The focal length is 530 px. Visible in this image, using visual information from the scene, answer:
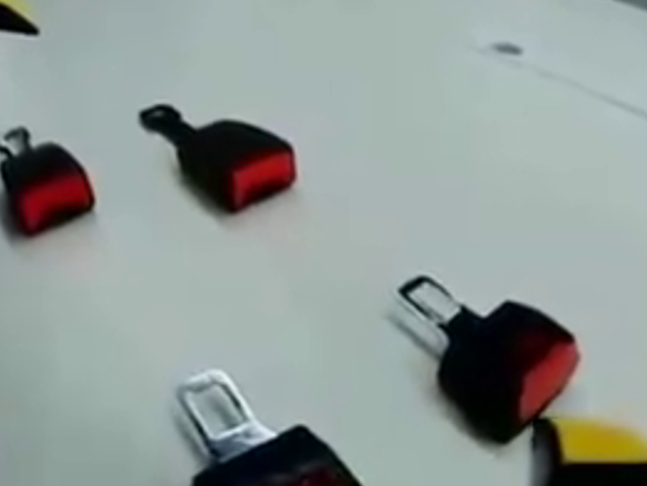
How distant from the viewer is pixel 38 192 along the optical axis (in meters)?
0.27

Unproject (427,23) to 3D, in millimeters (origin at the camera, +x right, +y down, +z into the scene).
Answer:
(140, -271, 613)

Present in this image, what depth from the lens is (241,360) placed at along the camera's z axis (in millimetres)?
221

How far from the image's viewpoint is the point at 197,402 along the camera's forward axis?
203 millimetres

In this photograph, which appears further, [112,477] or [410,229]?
[410,229]

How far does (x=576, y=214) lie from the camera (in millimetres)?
317

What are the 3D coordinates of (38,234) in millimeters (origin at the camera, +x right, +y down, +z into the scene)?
(-167, -3, 276)

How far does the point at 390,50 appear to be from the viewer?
20.86 inches

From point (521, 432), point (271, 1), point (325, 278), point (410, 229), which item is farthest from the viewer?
point (271, 1)

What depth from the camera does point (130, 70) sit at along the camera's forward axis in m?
0.47

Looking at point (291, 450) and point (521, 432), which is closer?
point (291, 450)

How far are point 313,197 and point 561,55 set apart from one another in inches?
16.73

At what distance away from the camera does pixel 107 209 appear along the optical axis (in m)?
0.30

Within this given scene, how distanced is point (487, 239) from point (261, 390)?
15.7 cm

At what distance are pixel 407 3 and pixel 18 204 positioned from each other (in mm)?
614

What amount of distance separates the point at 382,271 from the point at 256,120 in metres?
0.18

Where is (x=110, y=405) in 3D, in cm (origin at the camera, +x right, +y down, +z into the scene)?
(-8.5, 6.9, 19.6)

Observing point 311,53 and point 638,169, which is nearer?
point 638,169

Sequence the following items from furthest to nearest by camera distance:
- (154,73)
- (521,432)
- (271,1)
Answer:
(271,1)
(154,73)
(521,432)

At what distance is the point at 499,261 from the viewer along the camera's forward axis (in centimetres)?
27.9

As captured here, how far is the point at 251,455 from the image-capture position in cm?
16.2

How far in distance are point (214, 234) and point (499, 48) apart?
1.436ft

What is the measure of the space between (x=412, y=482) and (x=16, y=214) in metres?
0.25
